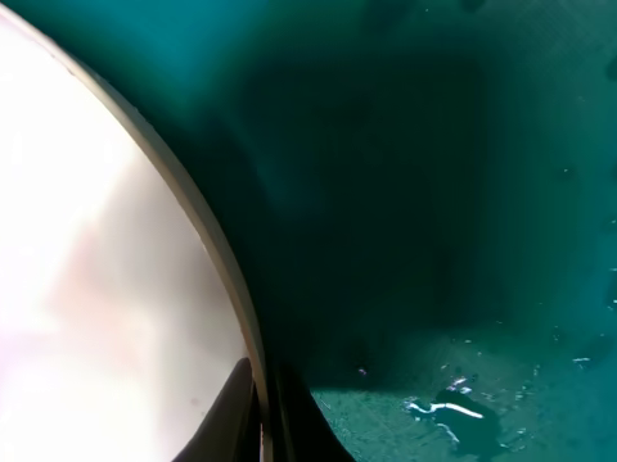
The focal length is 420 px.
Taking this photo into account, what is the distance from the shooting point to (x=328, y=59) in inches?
2.95

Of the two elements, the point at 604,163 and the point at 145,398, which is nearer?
the point at 604,163

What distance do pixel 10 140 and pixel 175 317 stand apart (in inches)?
2.23

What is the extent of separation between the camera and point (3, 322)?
0.351 feet

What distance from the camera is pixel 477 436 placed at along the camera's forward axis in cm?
9.3

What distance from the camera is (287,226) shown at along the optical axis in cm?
8.7

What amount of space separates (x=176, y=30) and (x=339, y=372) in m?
0.080

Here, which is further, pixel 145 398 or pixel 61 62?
pixel 145 398

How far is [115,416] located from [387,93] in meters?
0.106

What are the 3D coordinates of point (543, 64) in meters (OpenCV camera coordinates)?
(0.037, -0.026, 0.070)

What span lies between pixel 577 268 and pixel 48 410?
13.5 cm

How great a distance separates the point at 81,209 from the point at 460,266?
0.271 feet

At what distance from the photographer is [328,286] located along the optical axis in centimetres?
8.9

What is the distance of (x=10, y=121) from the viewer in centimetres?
8.8

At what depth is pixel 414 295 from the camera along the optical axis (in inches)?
3.39

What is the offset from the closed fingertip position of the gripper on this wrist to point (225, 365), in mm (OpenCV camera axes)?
(-9, -3, 3)

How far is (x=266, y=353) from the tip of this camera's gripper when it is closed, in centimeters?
0.6

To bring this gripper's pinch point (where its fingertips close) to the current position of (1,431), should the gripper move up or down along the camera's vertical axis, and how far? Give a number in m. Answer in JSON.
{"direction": "down", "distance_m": 0.027}

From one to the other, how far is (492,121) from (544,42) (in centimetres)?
1.3

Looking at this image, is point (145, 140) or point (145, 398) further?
point (145, 398)

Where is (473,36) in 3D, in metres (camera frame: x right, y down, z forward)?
(0.026, -0.032, 0.070)

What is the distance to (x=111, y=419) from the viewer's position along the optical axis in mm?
109

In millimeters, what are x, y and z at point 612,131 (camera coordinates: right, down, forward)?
(48, -16, 71)

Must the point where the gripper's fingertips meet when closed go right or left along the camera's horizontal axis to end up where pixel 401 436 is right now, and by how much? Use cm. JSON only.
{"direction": "right", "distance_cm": 3.1}

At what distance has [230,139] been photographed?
8.3 cm
